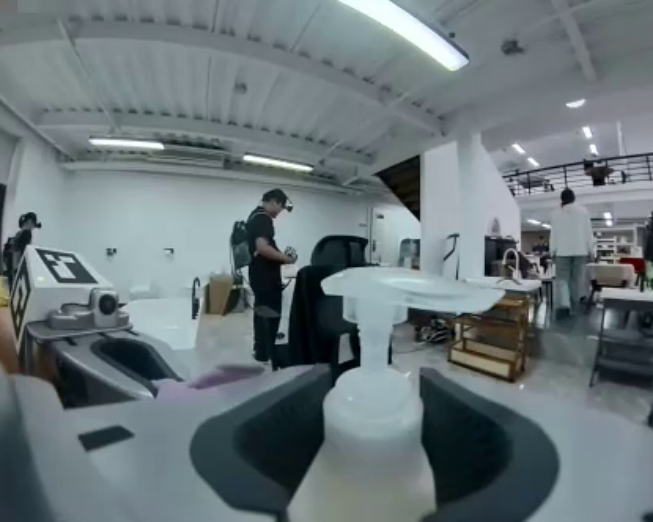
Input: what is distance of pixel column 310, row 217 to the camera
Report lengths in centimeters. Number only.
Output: 549
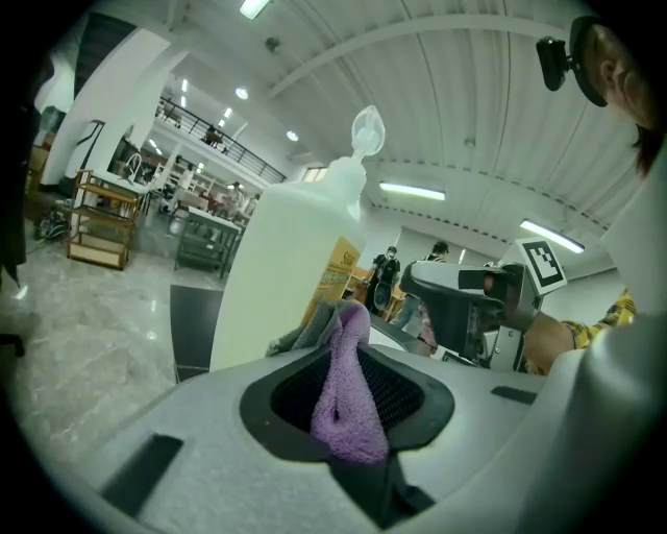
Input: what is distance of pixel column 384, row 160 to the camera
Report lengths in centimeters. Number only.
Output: 257
